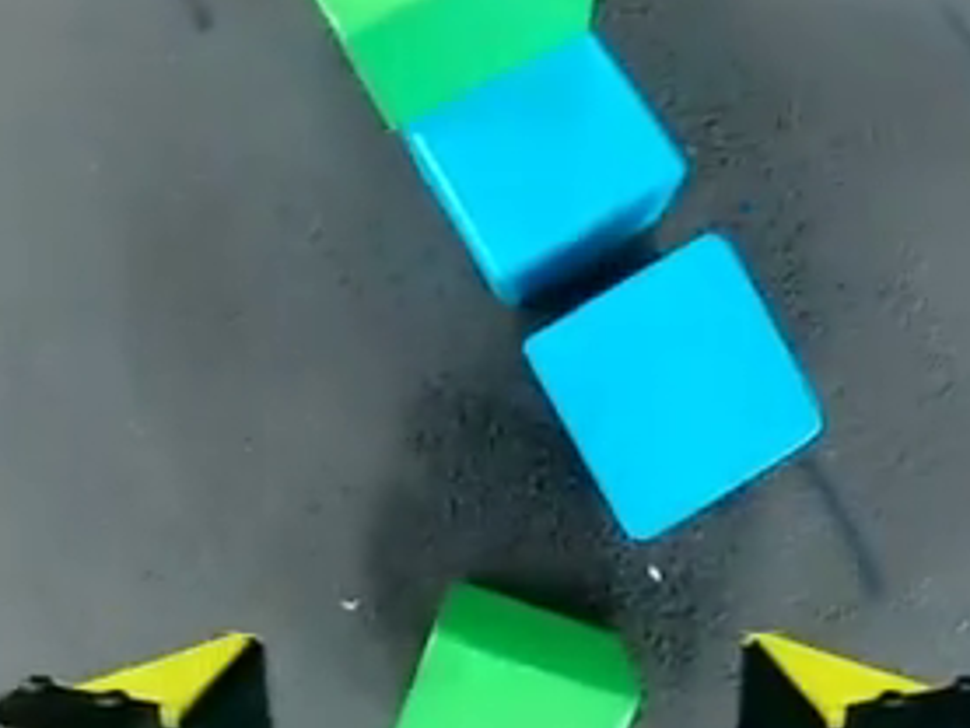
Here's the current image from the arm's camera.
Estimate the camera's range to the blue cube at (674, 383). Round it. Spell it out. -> nine centimetres
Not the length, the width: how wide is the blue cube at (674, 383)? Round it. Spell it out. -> three centimetres
